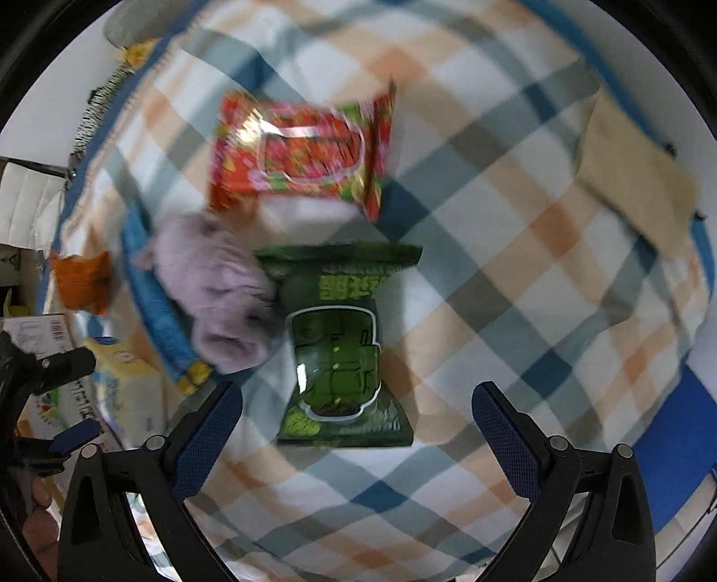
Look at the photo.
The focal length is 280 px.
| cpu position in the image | cpu not visible |
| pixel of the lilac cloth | (215, 291) |
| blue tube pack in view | yes |
